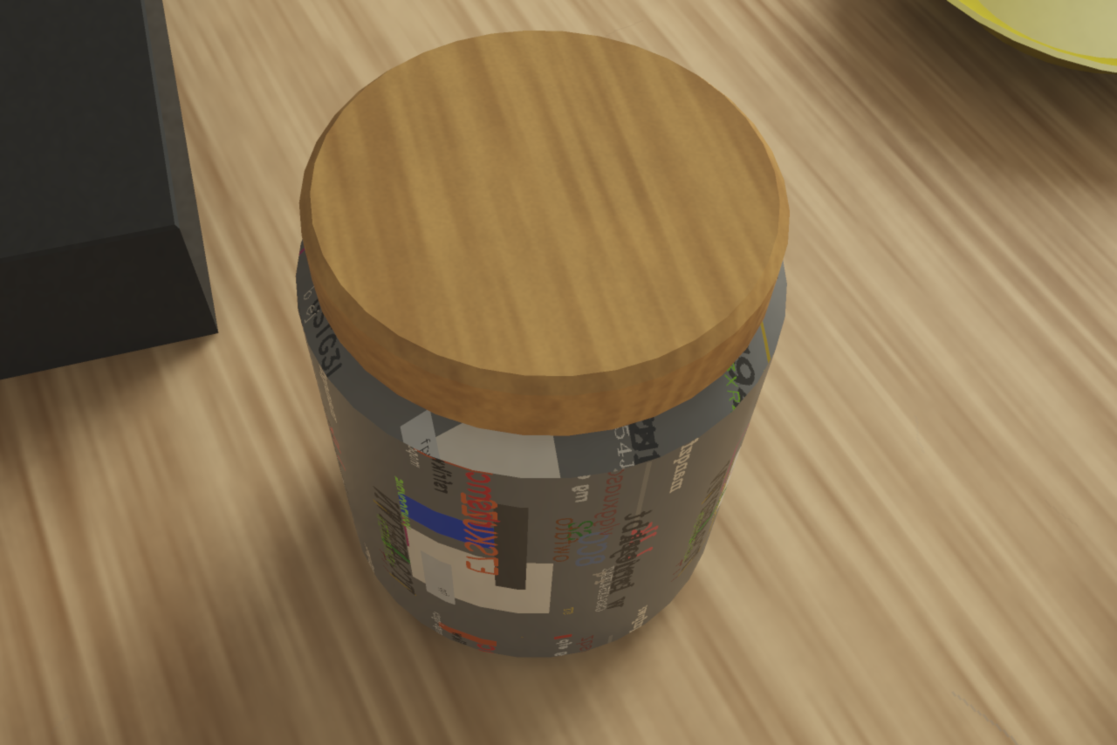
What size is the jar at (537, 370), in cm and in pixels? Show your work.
Real size ≈ 12.5 cm
Edge pixels: (527, 656), (550, 31)
Size in pixels = sqrt((550 - 527)^2 + (656 - 31)^2) = 625 px
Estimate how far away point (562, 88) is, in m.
0.185
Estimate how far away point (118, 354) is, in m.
0.277
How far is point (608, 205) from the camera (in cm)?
17.0
